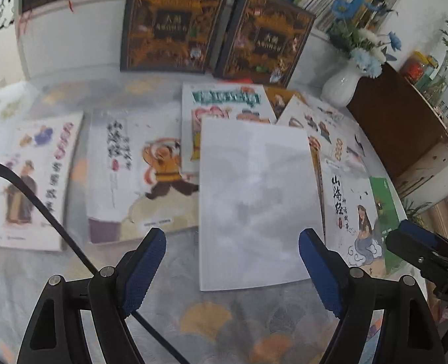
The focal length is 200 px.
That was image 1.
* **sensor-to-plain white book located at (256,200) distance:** 0.259 m
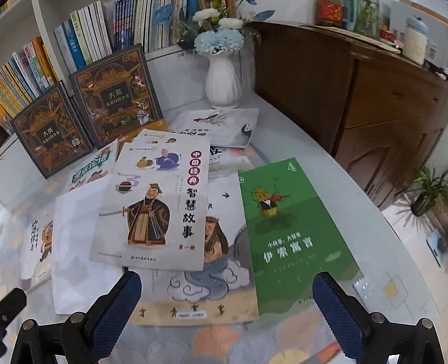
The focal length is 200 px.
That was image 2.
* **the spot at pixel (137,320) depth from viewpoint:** 0.199 m
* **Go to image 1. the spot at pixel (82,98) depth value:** 0.295 m
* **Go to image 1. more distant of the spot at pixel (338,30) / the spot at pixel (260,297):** the spot at pixel (338,30)
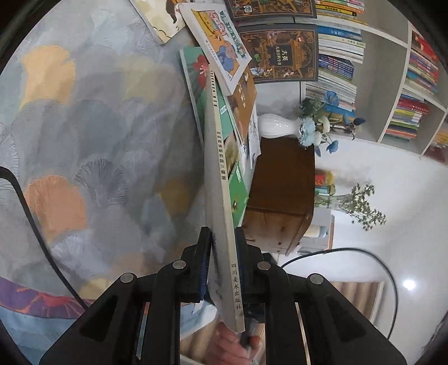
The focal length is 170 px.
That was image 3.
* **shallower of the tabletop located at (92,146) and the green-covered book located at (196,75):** the tabletop
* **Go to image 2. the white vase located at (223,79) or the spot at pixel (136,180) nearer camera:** the spot at pixel (136,180)
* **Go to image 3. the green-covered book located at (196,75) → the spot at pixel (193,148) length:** 0.098 m
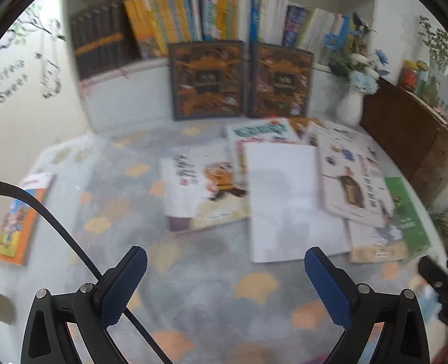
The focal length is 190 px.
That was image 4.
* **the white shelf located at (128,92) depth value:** 0.458 m
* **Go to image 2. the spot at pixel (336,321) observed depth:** 0.064 m
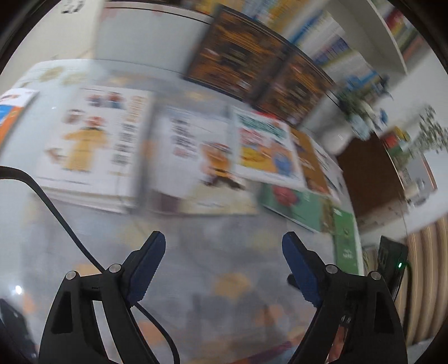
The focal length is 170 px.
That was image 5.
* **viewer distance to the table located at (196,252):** 0.218 m
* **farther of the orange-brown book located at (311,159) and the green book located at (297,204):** the orange-brown book
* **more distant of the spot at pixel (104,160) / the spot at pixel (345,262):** the spot at pixel (345,262)
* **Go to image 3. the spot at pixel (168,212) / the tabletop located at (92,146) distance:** 0.121 m
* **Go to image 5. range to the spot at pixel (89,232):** 0.160 m
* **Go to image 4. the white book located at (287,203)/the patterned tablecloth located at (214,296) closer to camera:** the patterned tablecloth
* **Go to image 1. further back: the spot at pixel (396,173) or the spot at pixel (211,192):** the spot at pixel (396,173)
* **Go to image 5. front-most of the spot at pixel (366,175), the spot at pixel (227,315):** the spot at pixel (227,315)
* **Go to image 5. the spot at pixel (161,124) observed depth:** 0.274 m
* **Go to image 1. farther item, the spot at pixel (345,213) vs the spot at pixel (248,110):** the spot at pixel (248,110)
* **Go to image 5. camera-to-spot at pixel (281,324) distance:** 0.216 m
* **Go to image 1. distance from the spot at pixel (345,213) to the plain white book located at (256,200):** 0.167 m
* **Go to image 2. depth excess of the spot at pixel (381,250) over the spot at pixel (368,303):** 0.050 m
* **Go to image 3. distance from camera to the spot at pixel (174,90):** 0.174 m
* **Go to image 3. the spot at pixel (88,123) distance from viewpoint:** 0.092 m
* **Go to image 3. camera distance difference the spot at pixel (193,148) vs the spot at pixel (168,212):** 0.032 m
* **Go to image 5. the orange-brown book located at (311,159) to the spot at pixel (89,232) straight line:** 0.513 m
